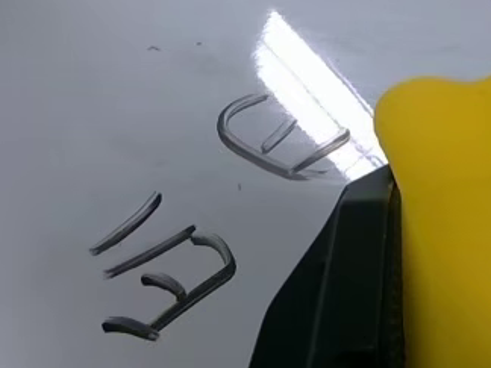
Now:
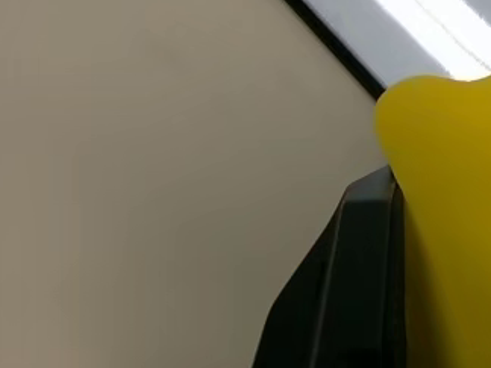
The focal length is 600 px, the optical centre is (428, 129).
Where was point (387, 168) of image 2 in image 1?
on the gripper
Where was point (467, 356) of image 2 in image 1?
moved
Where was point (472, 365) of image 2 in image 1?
moved
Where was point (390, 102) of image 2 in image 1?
moved
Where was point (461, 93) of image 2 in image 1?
moved
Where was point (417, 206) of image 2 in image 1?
moved
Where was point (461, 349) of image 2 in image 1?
moved
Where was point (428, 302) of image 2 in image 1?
moved
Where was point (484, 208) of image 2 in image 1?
moved
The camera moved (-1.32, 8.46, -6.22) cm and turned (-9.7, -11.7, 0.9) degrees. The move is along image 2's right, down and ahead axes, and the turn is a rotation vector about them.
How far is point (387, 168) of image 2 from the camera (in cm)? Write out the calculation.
In image 1: it moves with the camera, so can't triangulate
Estimated depth ≈ 9.4 cm
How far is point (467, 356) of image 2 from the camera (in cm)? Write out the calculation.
In image 1: it moved, so can't triangulate
Estimated depth ≈ 7.7 cm
